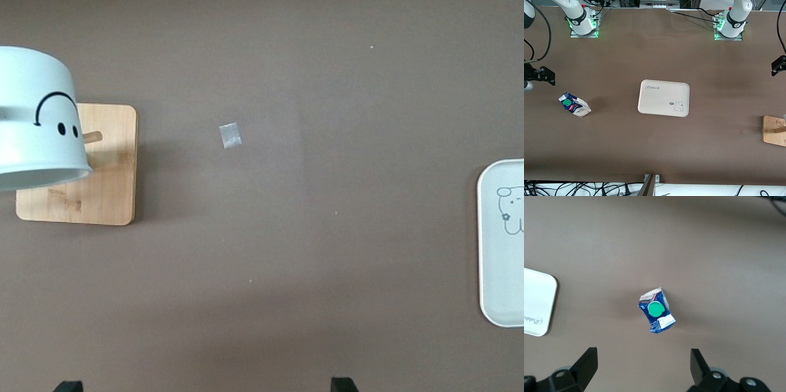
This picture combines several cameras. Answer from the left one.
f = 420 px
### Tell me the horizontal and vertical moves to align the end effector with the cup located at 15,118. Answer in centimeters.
Left by 14.0 cm / up by 12.7 cm.

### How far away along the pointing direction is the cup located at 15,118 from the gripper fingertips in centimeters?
12.8 cm.

